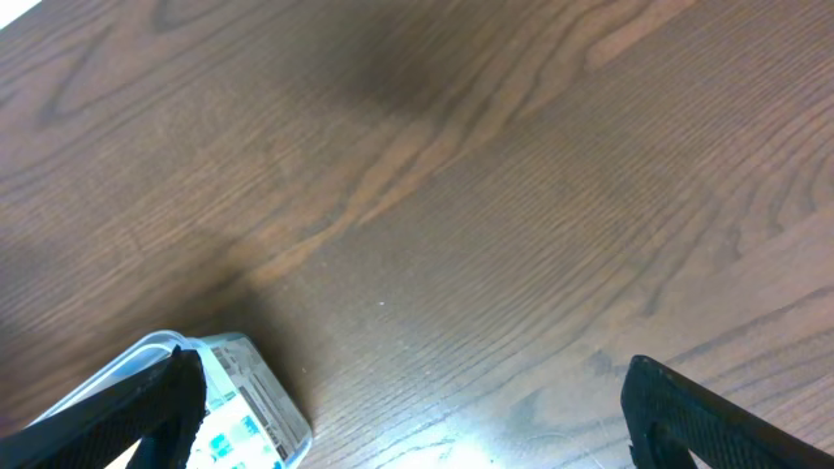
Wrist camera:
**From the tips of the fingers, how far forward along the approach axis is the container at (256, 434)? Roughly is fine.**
Around 12 centimetres forward.

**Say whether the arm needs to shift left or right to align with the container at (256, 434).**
Looks like left.

